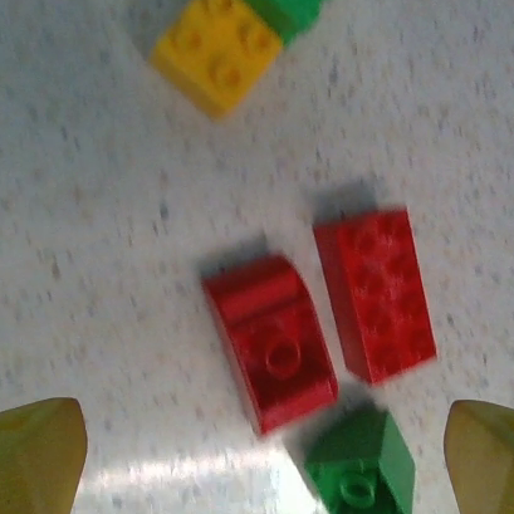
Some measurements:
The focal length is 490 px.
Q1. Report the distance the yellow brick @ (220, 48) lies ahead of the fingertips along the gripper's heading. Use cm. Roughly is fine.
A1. about 10 centimetres

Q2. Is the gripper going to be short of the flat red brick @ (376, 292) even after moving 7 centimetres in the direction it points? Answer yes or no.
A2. yes

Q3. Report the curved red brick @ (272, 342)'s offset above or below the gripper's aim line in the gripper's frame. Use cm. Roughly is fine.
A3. 3 centimetres down

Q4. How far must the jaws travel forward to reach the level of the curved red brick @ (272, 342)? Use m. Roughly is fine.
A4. about 0.07 metres

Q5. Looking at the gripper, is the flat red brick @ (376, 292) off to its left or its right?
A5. right

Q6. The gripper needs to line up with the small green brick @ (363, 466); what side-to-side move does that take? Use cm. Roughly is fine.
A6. 4 centimetres right

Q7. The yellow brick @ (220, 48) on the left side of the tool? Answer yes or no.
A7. yes

